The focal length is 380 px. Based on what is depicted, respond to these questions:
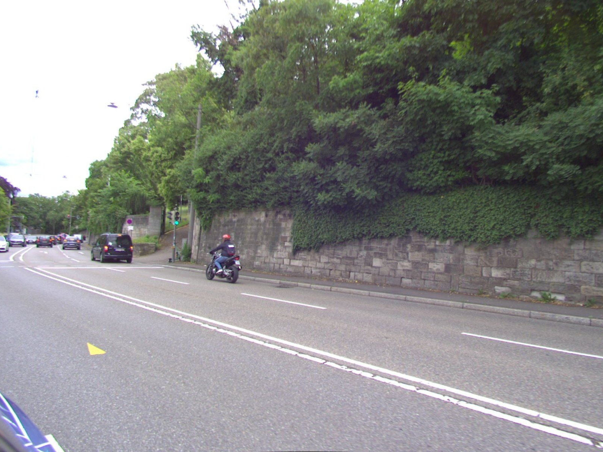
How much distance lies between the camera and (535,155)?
8.67m

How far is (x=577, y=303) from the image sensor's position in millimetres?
8389

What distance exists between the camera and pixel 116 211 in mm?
36281

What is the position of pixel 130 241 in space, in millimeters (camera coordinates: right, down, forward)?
(-10416, 925, 23129)

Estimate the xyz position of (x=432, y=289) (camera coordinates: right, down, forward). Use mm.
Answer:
(3716, 1753, 10539)

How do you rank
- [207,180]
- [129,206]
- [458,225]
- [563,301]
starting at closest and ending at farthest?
1. [563,301]
2. [458,225]
3. [207,180]
4. [129,206]

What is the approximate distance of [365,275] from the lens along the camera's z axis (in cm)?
1301

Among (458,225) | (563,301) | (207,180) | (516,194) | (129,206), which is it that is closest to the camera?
(563,301)

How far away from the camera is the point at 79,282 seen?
37.0 feet

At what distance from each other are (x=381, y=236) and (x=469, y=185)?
327cm

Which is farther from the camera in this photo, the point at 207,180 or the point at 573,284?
the point at 207,180

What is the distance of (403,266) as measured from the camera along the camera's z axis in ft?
39.4

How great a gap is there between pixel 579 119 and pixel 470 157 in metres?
2.95

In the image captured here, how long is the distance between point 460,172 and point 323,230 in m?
5.57

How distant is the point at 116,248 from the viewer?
878 inches

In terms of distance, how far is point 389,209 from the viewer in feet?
40.4

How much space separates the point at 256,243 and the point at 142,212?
2165 centimetres

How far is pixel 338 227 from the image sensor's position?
1386 cm

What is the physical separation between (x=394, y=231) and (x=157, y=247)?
2386 centimetres

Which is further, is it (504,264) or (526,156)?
(504,264)

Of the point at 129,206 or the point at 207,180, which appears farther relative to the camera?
the point at 129,206

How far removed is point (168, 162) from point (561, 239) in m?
29.5

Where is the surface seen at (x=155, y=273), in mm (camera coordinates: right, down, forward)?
(-5905, 1883, 15394)
